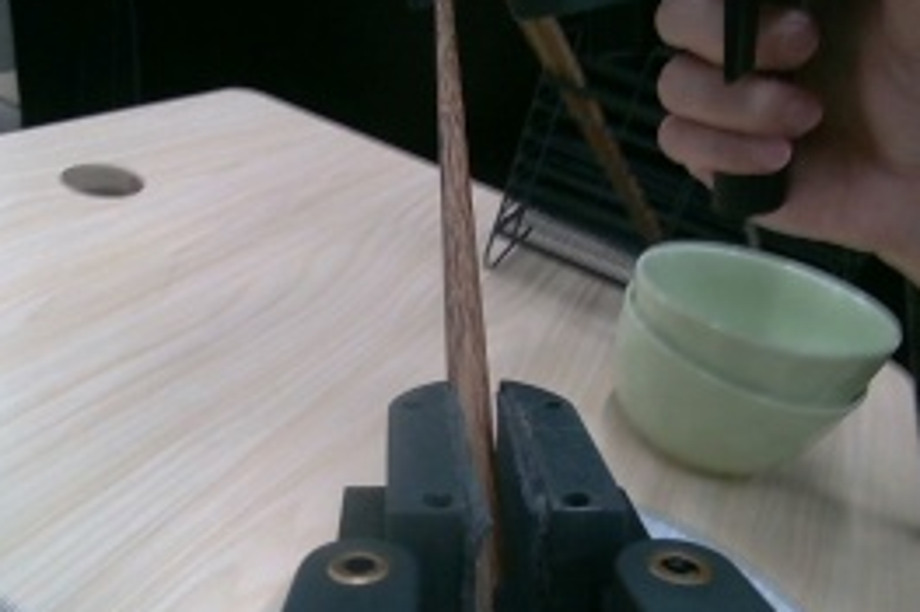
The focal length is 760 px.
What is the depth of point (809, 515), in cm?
37.6
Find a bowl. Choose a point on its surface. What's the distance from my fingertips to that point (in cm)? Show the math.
Where the fingertips would meet: pixel (468, 447), depth ≈ 11.4 cm
Bowl: pixel (785, 354), depth ≈ 31.2 cm
Ahead = object depth - fingertip depth = 31.2 - 11.4 = 19.8 cm
Right of the fingertips ≈ 14.8 cm
Down from the fingertips ≈ -2.5 cm
Total distance = sqrt(ahead^2 + right^2 + down^2) = sqrt(19.8^2 + 14.8^2 + (-2.5)^2) = 24.8 cm
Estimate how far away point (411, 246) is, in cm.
50.8
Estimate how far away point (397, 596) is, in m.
0.068
